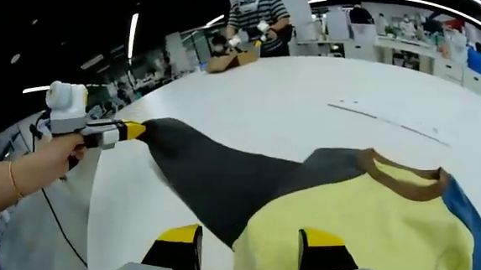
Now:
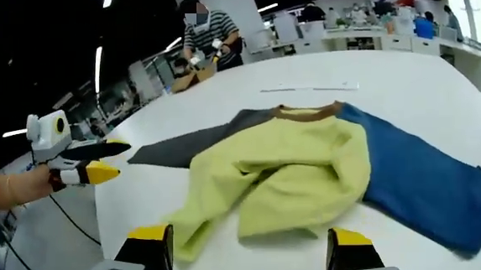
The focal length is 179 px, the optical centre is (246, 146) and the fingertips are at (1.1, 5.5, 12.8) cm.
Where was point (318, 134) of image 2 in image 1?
[427, 234]
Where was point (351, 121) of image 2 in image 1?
[457, 215]
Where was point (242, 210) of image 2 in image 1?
out of view
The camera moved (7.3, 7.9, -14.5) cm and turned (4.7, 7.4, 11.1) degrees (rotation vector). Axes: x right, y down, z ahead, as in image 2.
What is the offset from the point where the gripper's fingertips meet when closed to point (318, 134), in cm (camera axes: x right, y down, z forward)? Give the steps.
Same point in image 1: (427, 234)
Lens distortion: too large to triangulate
Depth ≈ 25.1 cm
Right of the camera ≈ 10.7 cm
Down from the camera ≈ -1.8 cm
From the fingertips = (right, down, depth) - fingertips = (10.7, -1.8, 25.1) - (1.1, 5.5, 12.8) = (9.6, -7.3, 12.3) cm
Between the fingers? no
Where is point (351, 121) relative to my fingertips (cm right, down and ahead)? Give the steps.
Same point in image 1: (457, 215)
Lens distortion: too large to triangulate
Depth ≈ 24.5 cm
Right of the camera ≈ 16.5 cm
Down from the camera ≈ -4.0 cm
From the fingertips = (right, down, depth) - fingertips = (16.5, -4.0, 24.5) - (1.1, 5.5, 12.8) = (15.4, -9.5, 11.7) cm
Between the fingers? no
